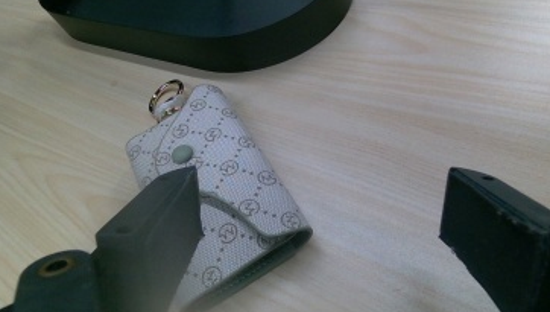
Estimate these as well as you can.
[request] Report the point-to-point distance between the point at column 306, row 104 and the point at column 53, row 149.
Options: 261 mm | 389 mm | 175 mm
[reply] 175 mm
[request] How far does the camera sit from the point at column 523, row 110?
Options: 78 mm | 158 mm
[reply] 158 mm
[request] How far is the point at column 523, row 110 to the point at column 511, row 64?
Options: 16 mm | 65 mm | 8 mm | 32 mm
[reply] 32 mm
